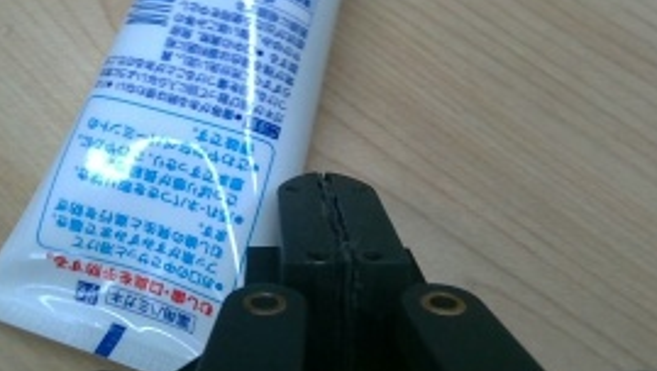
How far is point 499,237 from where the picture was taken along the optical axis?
122 millimetres

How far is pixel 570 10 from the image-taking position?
0.480 ft

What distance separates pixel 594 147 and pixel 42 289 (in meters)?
0.128

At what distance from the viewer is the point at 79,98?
0.124m

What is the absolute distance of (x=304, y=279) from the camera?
0.252 feet

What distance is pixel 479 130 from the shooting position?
0.131 metres

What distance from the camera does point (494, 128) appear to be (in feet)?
0.433

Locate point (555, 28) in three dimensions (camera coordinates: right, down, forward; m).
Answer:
(0.059, -0.041, 0.144)

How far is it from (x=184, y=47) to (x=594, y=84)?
101 mm

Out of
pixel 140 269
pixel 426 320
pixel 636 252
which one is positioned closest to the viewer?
pixel 426 320

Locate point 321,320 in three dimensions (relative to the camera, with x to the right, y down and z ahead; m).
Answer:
(-0.001, 0.020, 0.078)

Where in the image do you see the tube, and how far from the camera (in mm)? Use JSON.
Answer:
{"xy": [189, 111], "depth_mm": 110}

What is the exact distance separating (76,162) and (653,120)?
13.5 centimetres

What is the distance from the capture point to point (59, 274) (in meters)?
0.102

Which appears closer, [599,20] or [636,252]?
[636,252]

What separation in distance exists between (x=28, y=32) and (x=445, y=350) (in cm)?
12.7

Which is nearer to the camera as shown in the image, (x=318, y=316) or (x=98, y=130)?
(x=318, y=316)

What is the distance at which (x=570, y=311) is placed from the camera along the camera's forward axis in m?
0.118
